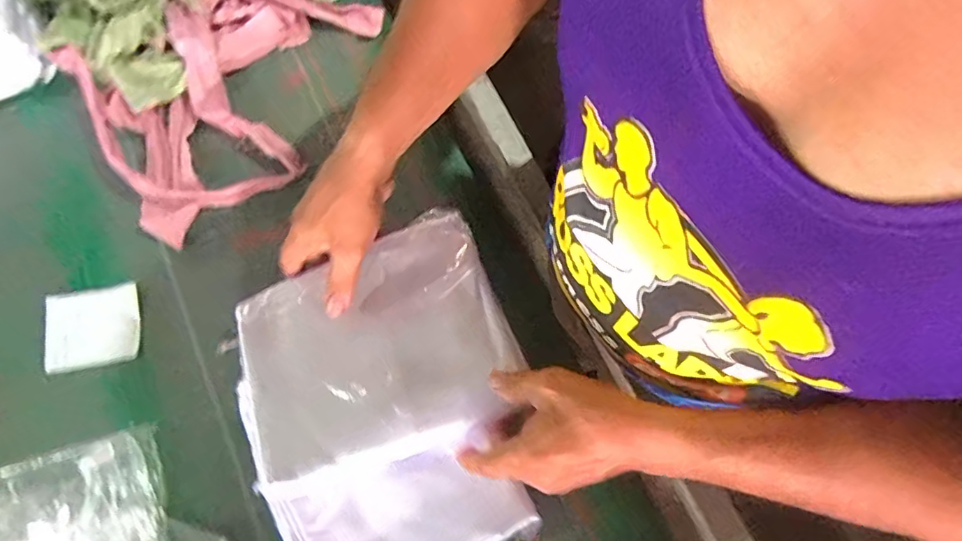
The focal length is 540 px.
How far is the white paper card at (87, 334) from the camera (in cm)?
56.6
